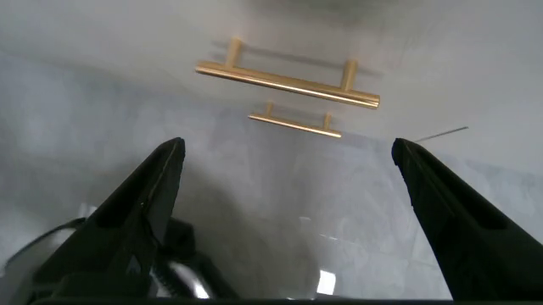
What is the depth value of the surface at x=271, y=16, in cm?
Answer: 20.8 cm.
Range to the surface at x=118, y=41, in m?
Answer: 0.361 m.
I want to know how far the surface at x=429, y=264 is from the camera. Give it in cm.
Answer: 59.6 cm.
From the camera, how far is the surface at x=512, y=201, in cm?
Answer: 58.8 cm.
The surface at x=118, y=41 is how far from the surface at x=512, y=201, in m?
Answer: 0.795 m.
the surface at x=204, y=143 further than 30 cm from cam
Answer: Yes.
